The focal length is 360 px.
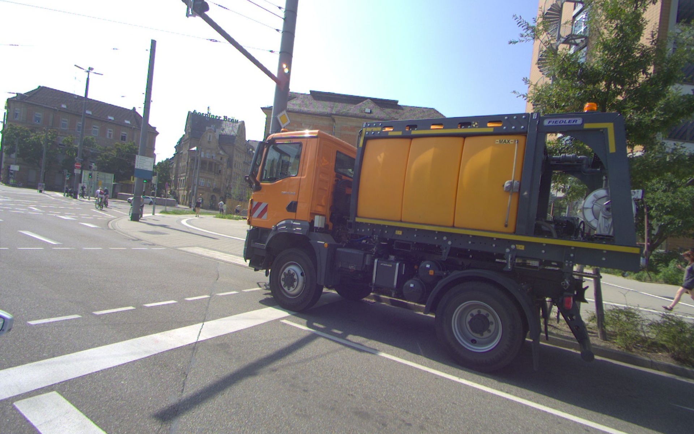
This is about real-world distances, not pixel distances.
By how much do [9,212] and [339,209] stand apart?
19.0m

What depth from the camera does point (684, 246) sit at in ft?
77.1

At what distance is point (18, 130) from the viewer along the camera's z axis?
198 feet

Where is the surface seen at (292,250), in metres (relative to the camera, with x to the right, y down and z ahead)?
(-1.08, 0.43, 6.82)

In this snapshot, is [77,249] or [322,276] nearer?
[322,276]

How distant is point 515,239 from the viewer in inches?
165

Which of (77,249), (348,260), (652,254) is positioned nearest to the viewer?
(652,254)

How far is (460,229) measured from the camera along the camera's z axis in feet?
14.9

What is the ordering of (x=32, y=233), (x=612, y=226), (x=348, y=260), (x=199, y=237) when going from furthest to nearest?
1. (x=199, y=237)
2. (x=32, y=233)
3. (x=348, y=260)
4. (x=612, y=226)

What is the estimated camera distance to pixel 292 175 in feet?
20.3

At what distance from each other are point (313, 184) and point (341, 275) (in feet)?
4.99

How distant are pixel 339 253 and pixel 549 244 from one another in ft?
9.50

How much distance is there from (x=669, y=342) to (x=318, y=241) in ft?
19.2

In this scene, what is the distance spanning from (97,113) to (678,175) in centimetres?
9466

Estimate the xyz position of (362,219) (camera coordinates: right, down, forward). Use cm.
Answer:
(20, -10, 529)

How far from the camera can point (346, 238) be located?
6695 mm

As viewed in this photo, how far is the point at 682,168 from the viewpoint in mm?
5504

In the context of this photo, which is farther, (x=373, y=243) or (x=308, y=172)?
(x=373, y=243)

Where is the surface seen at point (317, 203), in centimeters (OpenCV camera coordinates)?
(-52, -38, 600)

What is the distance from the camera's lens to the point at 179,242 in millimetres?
13949

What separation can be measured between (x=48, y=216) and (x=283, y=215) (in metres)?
17.9

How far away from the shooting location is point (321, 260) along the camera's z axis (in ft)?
21.9

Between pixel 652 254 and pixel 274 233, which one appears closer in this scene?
pixel 652 254
